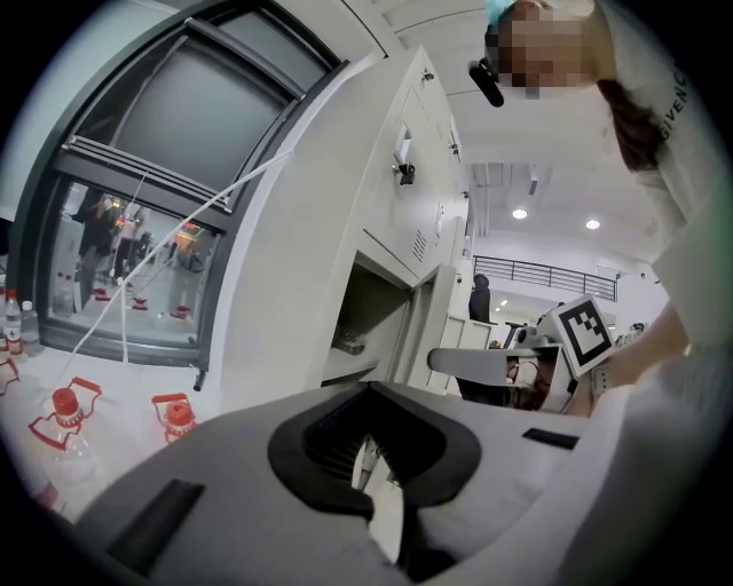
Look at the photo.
point (298,372)-to-point (454,321) depth gap - 0.697 meters
depth reading for point (393,264) - 0.315 meters
depth at point (321,353) - 0.208 meters
proximity winner point (341,189) vs point (490,267) - Point (341,189)
point (527,291) observed depth - 4.833 meters
point (393,264)–point (341,189) distance - 0.157 meters
